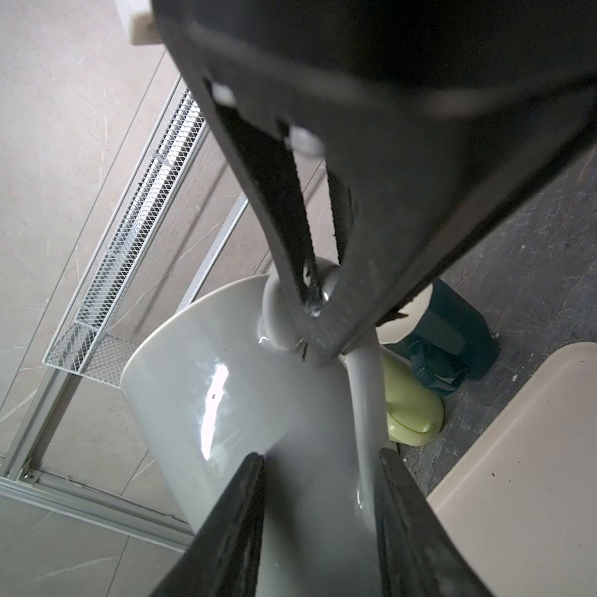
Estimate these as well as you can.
With pixel columns counted from the left edge, is the centre column minus the teal mug's column positive or negative?
a. positive b. negative

b

To retreat from the teal mug, should a gripper at the image's centre head right or left in the picture?
a. left b. right

a

